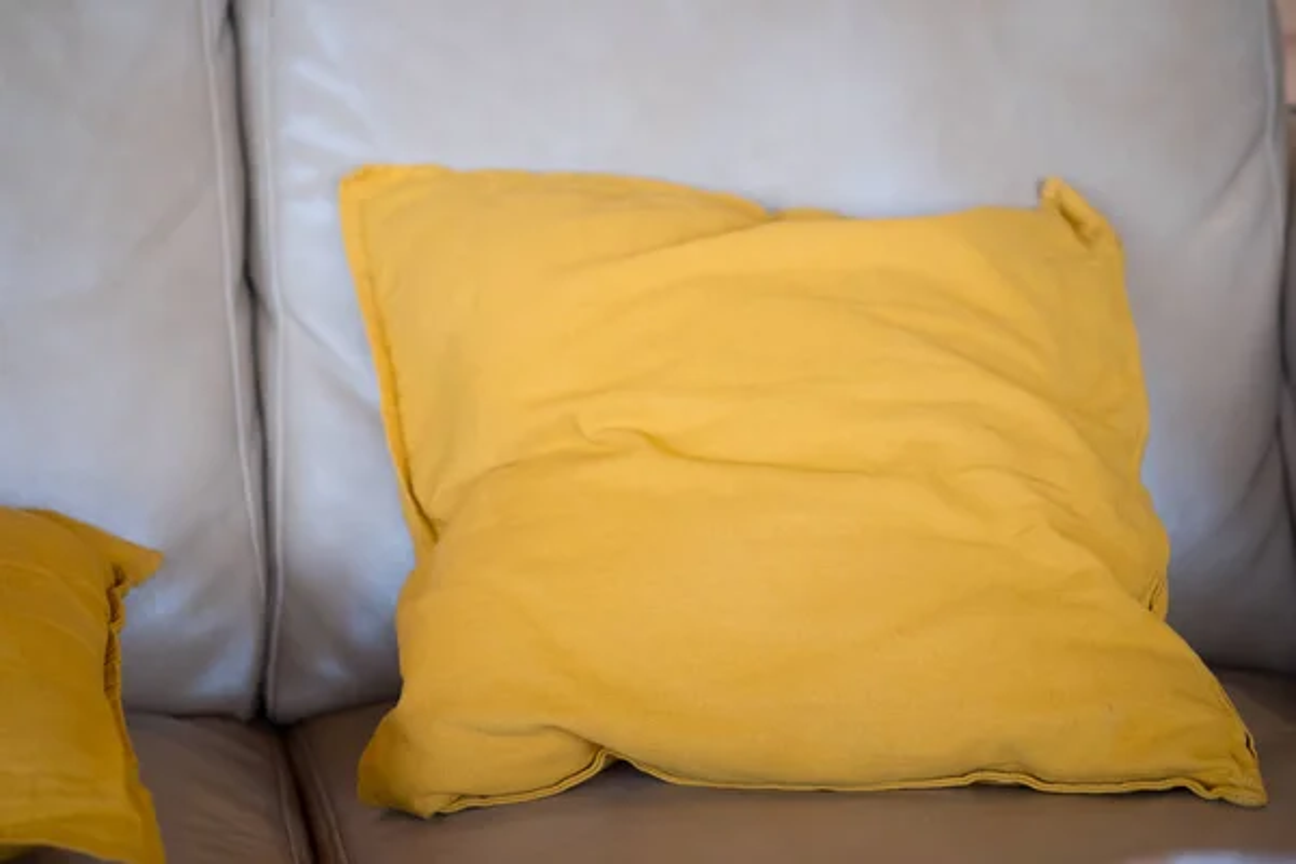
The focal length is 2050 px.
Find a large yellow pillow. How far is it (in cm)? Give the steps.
Location: (770, 500)
Opposite edges: (387, 402), (1243, 726)
Size in pixels = sqrt((1243 - 387)**2 + (726 - 402)**2) = 915 px
Actual size ~ 49.0 cm
Distance = focal length * actual size / size in pixels = 2050 * 49.0 / 915 = 109.8 cm
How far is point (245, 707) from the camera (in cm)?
125.0
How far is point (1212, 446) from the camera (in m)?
1.333
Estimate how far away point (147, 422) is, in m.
1.198
